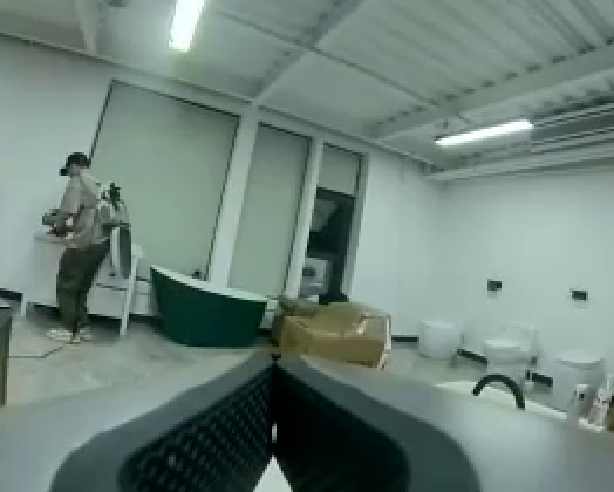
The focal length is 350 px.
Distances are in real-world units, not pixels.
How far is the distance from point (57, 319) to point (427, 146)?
4.932 metres

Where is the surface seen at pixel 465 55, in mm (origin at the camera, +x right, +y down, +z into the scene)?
(1347, -1539, 2523)

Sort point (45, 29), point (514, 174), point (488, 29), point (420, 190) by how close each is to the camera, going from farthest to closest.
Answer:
point (420, 190) → point (514, 174) → point (45, 29) → point (488, 29)

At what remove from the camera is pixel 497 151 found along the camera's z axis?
4.241 metres

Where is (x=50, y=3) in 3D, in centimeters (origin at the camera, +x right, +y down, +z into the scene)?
(-238.3, -217.1, 227.4)

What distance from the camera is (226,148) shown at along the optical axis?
399.2 cm

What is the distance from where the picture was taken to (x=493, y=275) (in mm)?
4412

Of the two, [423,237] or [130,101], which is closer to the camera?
[130,101]

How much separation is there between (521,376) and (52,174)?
17.918 feet

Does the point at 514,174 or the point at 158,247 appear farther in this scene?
the point at 514,174

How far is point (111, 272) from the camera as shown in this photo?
3028 mm

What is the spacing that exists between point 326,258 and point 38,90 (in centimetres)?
409.9

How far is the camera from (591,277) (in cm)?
330.2

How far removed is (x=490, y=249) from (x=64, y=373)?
15.787 ft

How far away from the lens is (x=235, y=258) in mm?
4173

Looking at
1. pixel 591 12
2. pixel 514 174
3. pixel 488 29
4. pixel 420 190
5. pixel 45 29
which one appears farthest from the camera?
pixel 420 190

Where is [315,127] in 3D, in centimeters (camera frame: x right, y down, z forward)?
(12.0, -154.8, 442.5)

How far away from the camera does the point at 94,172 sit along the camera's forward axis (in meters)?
3.383

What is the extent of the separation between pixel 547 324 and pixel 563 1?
11.103 ft

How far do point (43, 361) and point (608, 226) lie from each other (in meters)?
5.221

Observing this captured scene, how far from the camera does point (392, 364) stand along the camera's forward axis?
392.4 cm

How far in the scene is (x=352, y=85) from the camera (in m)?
3.406

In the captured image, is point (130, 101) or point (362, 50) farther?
point (130, 101)
